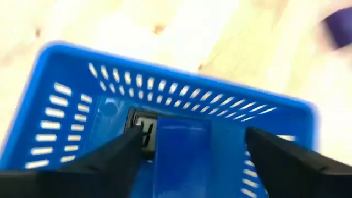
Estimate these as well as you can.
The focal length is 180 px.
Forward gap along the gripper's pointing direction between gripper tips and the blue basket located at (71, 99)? About 12 mm
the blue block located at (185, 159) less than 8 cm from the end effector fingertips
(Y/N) Y
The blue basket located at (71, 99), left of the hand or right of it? Left
